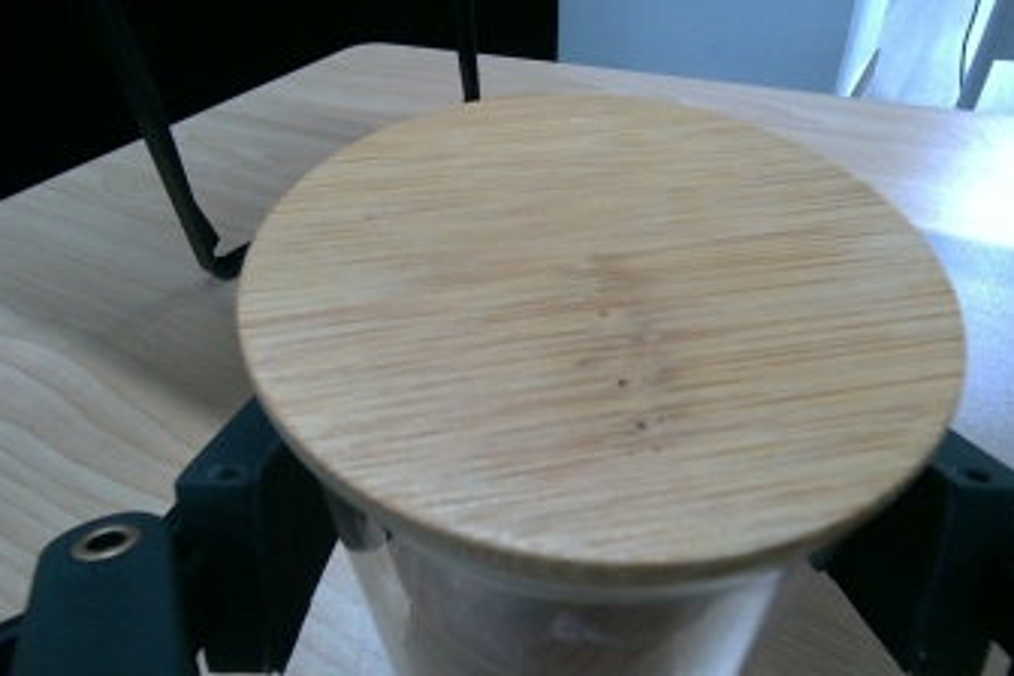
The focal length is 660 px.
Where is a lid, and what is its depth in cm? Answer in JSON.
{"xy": [602, 324], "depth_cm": 6.5}
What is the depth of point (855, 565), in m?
0.083
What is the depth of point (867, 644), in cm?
13.8
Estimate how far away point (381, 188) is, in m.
0.081
